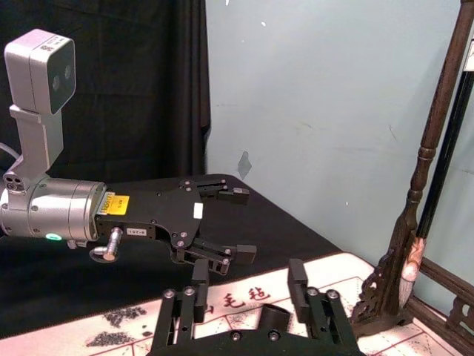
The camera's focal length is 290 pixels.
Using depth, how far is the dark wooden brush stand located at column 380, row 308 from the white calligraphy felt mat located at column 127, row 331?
roughly 26.4 centimetres
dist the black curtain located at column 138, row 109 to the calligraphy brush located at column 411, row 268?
roughly 72.5 centimetres
